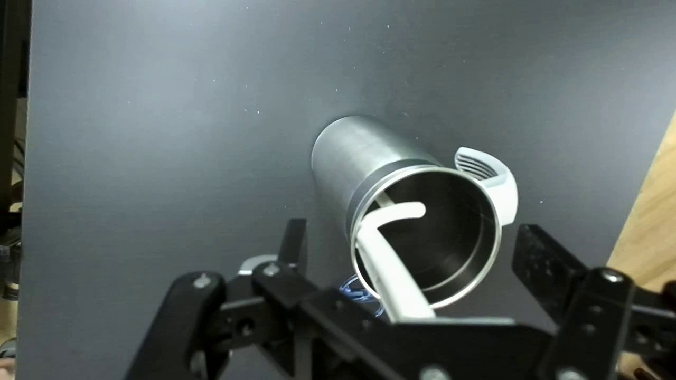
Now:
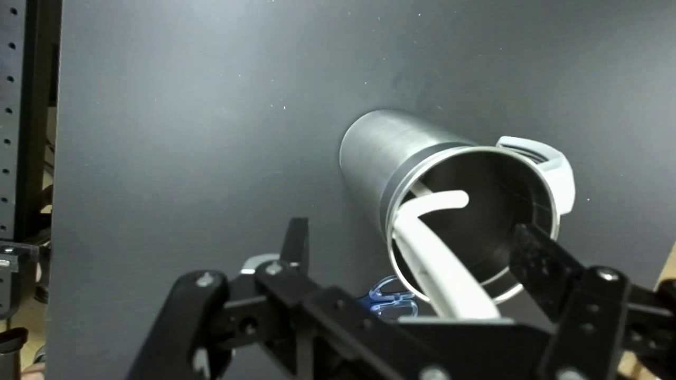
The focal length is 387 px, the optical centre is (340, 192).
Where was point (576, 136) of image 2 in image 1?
[531, 144]
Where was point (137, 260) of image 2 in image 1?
[110, 259]
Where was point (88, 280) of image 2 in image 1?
[60, 279]
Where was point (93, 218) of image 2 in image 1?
[64, 218]
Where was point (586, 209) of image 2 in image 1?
[539, 211]
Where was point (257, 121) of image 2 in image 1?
[231, 124]
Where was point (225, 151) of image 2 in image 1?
[199, 153]
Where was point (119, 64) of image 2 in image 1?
[91, 66]
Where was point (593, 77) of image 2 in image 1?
[547, 90]
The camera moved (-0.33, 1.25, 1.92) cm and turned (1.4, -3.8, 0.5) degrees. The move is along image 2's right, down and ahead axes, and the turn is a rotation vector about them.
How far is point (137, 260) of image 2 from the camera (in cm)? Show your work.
Match in image 1: (110, 259)
Lens distortion: small
Without the rotation = (110, 259) rotated by (-1.4, 3.8, -0.5) degrees = (143, 268)
Parallax in y = 268 - 260 = 8 px, too small to triangulate
Depth ~ 41.7 cm
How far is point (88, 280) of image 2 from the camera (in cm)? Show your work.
Match in image 1: (60, 279)
Lens distortion: small
Without the rotation = (60, 279) rotated by (-1.4, 3.8, -0.5) degrees = (97, 287)
Parallax in x = 97 - 88 = 9 px, too small to triangulate
Depth ~ 41.9 cm
